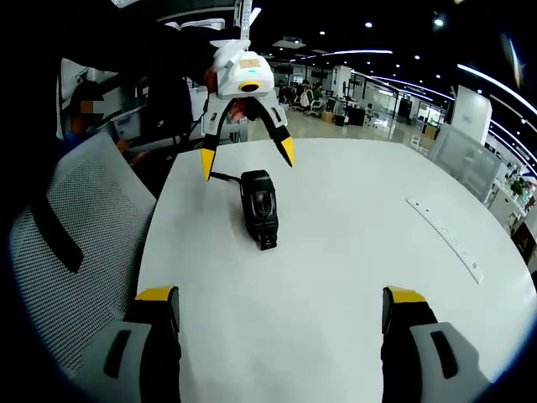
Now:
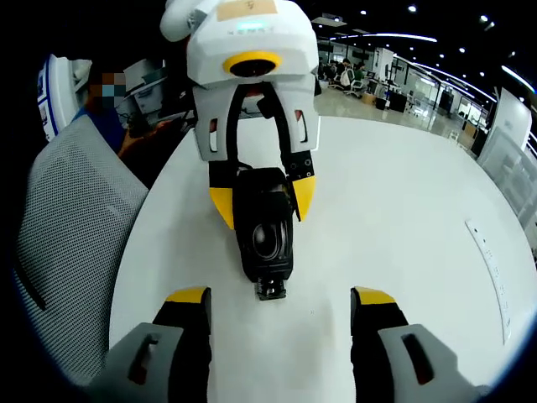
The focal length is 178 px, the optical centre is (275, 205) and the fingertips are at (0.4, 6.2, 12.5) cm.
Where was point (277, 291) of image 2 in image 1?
[271, 242]
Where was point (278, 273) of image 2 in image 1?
[270, 228]
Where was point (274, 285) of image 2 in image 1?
[268, 238]
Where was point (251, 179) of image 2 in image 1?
[247, 174]
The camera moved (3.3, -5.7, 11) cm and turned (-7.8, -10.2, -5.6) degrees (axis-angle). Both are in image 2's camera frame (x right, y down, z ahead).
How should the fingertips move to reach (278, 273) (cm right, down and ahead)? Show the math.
Match in image 1: (270, 228)
Lens distortion: small
Corrected for the turn = (270, 228) rotated by (7.8, 10.2, 5.6) degrees = (301, 205)
Disparity in y = 205 − 273 = -68 px
Pixels from centre = 205 − 205 = 0 px
Depth = (focal length × move down − pixels from centre × move ahead) / disparity = (178 × (-5.7) − 0 × 11) / (-68) = (-1014.6 − 0) / (-68) = -1014.6 / (-68) = 14.9 cm
Right of the camera ≈ 0.3 cm
Down from the camera ≈ 5.9 cm
From the fingertips = (right, down, depth) − fingertips = (0.3, 5.9, 14.9) − (0.4, 6.2, 12.5) = (-0.1, -0.3, 2.4) cm
Between the fingers? no
